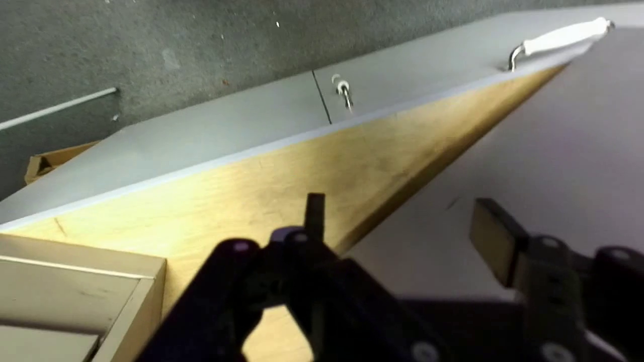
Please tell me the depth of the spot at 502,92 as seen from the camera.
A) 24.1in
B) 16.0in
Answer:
B) 16.0in
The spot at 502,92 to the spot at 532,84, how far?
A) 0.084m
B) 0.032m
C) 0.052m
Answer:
B) 0.032m
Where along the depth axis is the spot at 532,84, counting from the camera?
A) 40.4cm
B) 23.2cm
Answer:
A) 40.4cm
